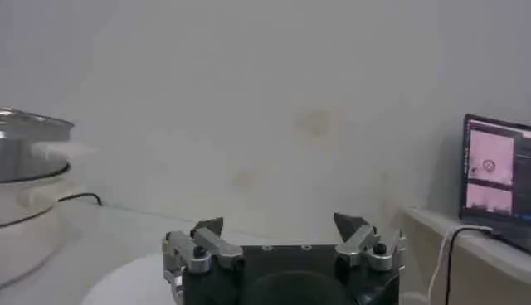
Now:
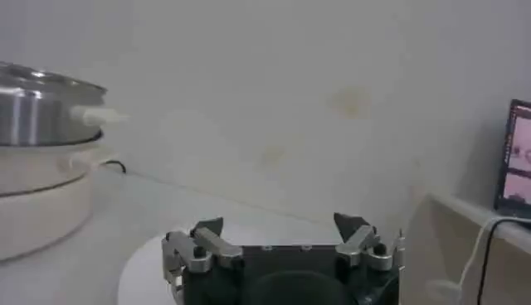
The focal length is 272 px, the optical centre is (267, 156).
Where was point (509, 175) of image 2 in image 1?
[469, 185]
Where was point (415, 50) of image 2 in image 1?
[373, 72]
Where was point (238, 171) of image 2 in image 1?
[213, 195]
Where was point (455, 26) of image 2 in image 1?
[407, 49]
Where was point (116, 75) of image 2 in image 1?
[90, 108]
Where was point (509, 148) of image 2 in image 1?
[467, 160]
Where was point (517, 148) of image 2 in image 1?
[474, 159]
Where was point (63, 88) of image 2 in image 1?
[25, 126]
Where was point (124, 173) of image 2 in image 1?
[99, 204]
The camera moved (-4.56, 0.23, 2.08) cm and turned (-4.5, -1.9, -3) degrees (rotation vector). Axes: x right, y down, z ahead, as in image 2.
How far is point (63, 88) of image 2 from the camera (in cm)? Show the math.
Match in image 1: (25, 126)
Lens distortion: small
Corrected for the turn = (25, 126) rotated by (4.5, 1.9, 3) degrees = (40, 93)
Disparity in x = 40 - 63 = -23 px
Pixels from centre = 40 - 267 = -227 px
Depth = (focal length × move right - pixels from centre × move ahead) / disparity = (272 × (-4.56) - (-227) × 2.08) / (-23) = (-1240.32 - (-472.16)) / (-23) = -768.16 / (-23) = 33.4 cm
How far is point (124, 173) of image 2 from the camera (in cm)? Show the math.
Match in image 1: (99, 204)
Lens distortion: small
Corrected for the turn = (99, 204) rotated by (4.5, 1.9, 3) degrees = (111, 173)
Disparity in x = 111 - 124 = -13 px
Pixels from centre = 111 - 267 = -156 px
Depth = (focal length × move right - pixels from centre × move ahead) / disparity = (272 × (-4.56) - (-156) × 2.08) / (-13) = (-1240.32 - (-324.48)) / (-13) = -915.84 / (-13) = 70.4 cm
